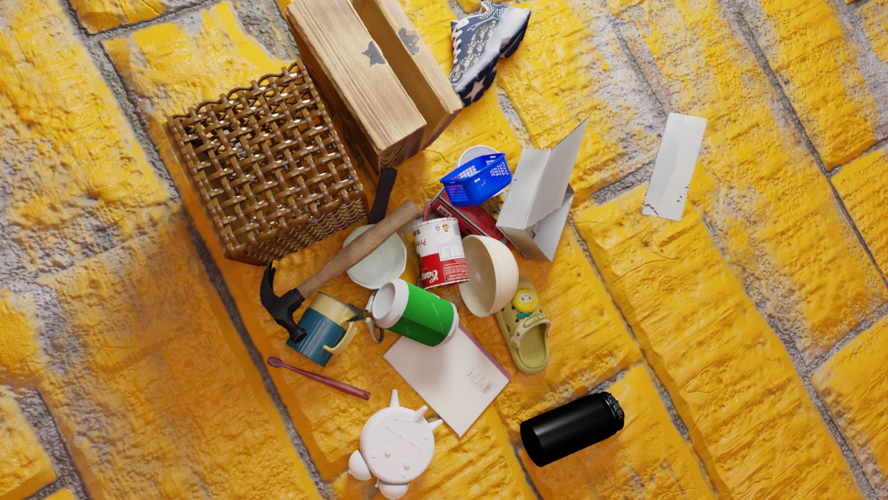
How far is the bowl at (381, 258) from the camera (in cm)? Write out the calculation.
Edges: (373, 224), (373, 289)
True size across the line of sight ≈ 11.7 cm
Size in pixels = 289 - 224 = 65 px
Focal length ≈ 640 px
Distance from the camera = focal length × true size / size in pixels = 640 × 11.7 / 65 = 115.2 cm
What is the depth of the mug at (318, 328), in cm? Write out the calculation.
Edges: (342, 302), (308, 358)
True size across the line of sight ≈ 11.1 cm
Size in pixels = √((342 - 308)² + (358 - 302)²) = 66 px
Distance from the camera = focal length × true size / size in pixels = 640 × 11.1 / 66 = 107.6 cm
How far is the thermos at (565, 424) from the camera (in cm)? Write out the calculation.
Edges: (524, 447), (620, 406)
True size across the line of sight ≈ 19.6 cm
Size in pixels = √((620 - 524)² + (447 - 406)²) = 104 px
Distance from the camera = focal length × true size / size in pixels = 640 × 19.6 / 104 = 120.6 cm
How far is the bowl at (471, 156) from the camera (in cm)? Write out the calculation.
Edges: (461, 154), (506, 190)
True size across the line of sight ≈ 11.2 cm
Size in pixels = √((506 - 461)² + (190 - 154)²) = 58 px
Distance from the camera = focal length × true size / size in pixels = 640 × 11.2 / 58 = 123.6 cm
